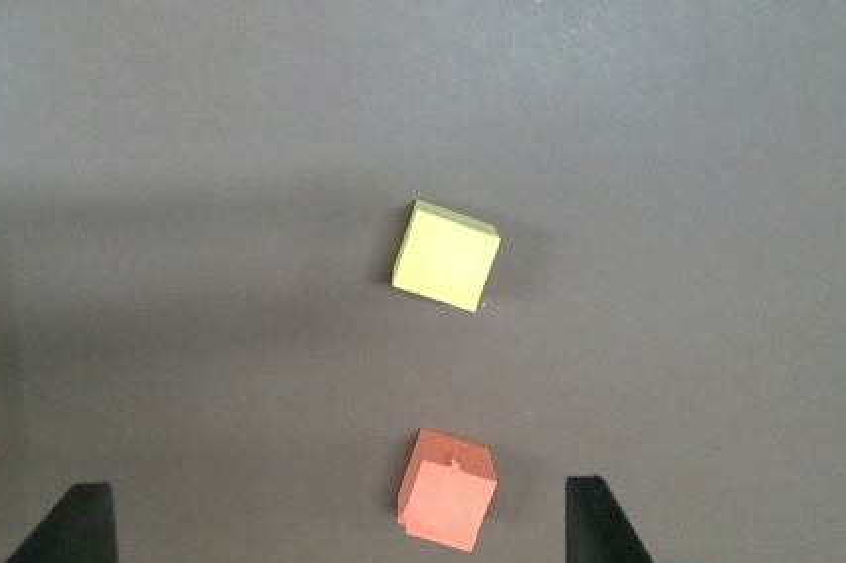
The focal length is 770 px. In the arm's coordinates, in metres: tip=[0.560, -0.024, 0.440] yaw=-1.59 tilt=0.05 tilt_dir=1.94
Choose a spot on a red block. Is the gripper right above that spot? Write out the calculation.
Red block: pixel (448, 488)
Going straight down, the gripper lands at: (399, 209)
Gap right in the image ≈ 0.036 m
Gap up in the image ≈ -0.203 m
Image right, in the arm's axes = (cos(yaw), sin(yaw)) = (cos(-1.59), sin(-1.59)) = (-0.019, -1.000)
Image up, in the arm's axes = (-sin(yaw), cos(yaw)) = (1.000, -0.019)
Move = gap right × image right + gap up × image up = 0.036 × (-0.019, -1.000) + (-0.203) × (1.000, -0.019) = (-0.204, -0.032) m
New position = tip + move = (0.560, -0.024) + (-0.204, -0.032) = (0.356, -0.056) m
Length of the move = √((-0.204)² + (-0.032)²) = 0.206 m
Lined up (within 0.02 m)? 0.206 ≥ 0.02, so no
